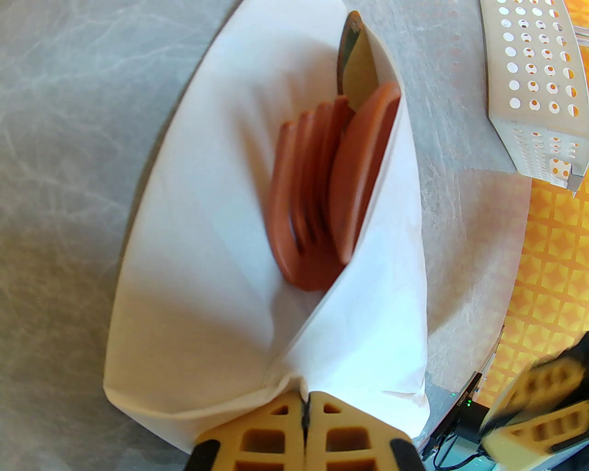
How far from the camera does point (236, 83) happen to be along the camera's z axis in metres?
0.06

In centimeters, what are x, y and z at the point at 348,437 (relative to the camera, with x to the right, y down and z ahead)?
(1.3, 4.9, 6.6)

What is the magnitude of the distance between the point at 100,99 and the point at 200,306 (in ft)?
0.15

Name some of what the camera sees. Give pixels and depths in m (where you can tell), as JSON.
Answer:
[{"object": "paper napkin", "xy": [207, 230], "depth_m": 0.060}, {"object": "utensils", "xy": [317, 193], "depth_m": 0.066}, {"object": "white perforated basket", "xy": [538, 83]}]

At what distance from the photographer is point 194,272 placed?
0.06 metres

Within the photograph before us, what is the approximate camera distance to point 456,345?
23.1cm

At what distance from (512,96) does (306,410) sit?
220mm

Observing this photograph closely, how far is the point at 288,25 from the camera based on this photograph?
5.9 centimetres

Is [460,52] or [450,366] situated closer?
[460,52]

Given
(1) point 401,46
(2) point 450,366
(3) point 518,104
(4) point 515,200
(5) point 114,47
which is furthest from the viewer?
(4) point 515,200

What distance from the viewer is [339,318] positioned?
0.260ft

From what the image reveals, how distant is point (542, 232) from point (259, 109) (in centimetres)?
68.5

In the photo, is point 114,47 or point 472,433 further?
point 472,433

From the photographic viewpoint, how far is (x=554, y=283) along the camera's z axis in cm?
47.5

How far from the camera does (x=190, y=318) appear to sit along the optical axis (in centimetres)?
6.1

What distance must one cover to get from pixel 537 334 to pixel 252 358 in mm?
730

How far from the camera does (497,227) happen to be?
24.6 cm

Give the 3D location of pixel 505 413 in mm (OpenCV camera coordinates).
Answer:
(111, 90, 114)
